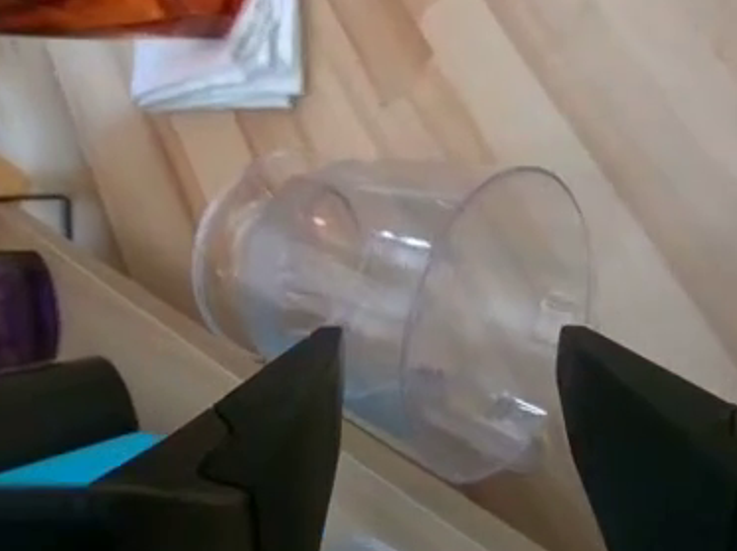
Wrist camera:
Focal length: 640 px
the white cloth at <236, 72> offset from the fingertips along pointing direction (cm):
16.6
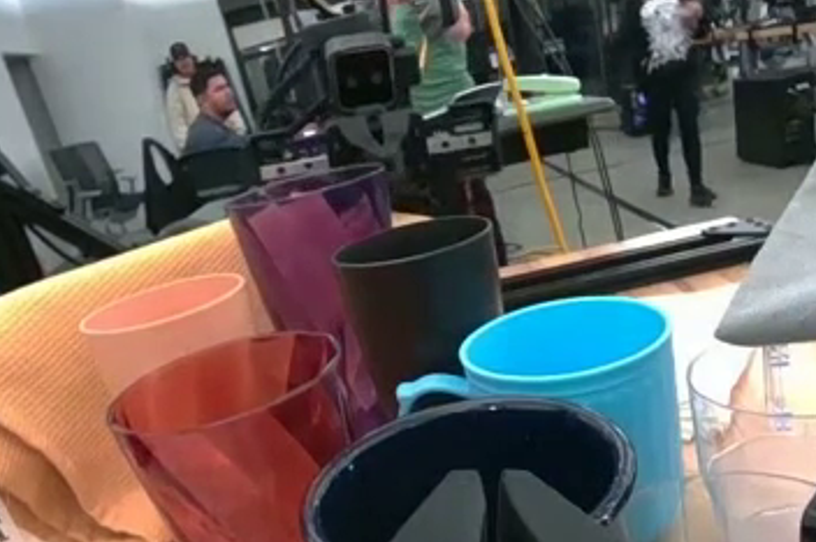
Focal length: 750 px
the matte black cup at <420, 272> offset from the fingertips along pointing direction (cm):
22.6
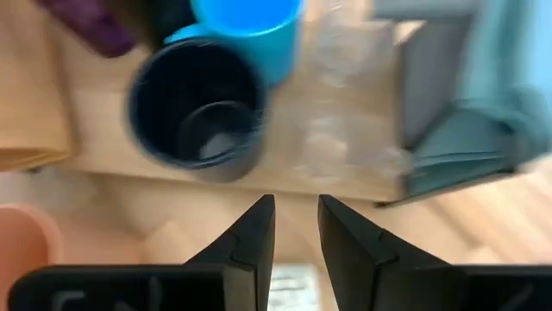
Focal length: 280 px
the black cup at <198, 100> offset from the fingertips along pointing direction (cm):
18.0
